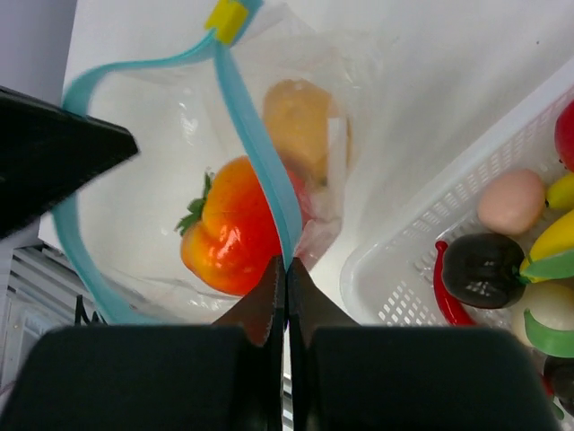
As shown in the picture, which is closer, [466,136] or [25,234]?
[466,136]

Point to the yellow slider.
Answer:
[226,15]

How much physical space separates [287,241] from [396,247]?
19.0cm

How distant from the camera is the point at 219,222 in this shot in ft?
0.571

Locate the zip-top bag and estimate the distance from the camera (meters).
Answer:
[134, 197], 0.497 meters

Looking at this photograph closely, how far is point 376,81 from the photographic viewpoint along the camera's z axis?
36.2 cm

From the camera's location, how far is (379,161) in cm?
36.8

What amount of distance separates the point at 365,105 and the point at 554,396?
31.1cm

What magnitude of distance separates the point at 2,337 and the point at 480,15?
0.852 metres

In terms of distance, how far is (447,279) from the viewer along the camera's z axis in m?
0.301

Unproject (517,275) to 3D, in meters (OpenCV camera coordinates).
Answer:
(0.182, 0.045, 0.279)

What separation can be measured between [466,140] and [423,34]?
0.113 metres

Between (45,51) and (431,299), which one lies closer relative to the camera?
(431,299)

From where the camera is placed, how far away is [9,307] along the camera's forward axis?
0.615 m

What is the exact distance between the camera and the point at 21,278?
59.9 cm

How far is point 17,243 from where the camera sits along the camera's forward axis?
1.971 feet

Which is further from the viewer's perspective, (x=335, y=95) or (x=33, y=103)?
(x=335, y=95)

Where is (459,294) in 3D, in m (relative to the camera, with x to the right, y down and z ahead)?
(0.142, 0.063, 0.294)

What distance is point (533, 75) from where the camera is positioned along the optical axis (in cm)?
31.2
